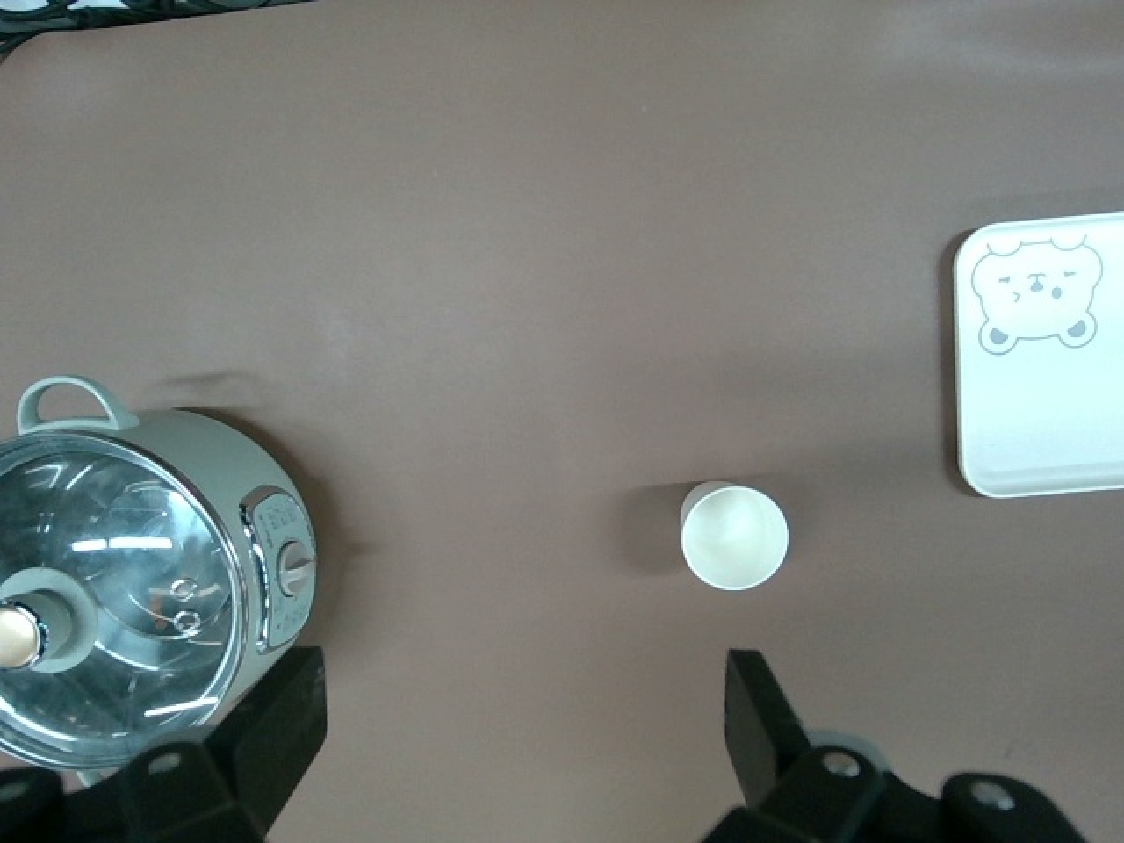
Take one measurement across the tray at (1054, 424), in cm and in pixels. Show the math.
Physical span ≈ 22.2 cm
Opposite edges: (1038, 220), (1038, 494)
Span in pixels = 494 − 220 = 274 px
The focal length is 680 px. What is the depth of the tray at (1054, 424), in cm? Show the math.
Distance from the camera = focal length × physical span ÷ span in pixels = 680 × 22.2 ÷ 274 = 55.1 cm
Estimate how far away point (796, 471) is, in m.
0.572
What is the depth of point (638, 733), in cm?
60.2
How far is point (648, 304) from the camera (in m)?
0.563
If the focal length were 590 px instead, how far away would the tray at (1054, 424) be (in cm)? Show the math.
Distance from the camera = focal length × physical span ÷ span in pixels = 590 × 22.2 ÷ 274 = 47.8 cm
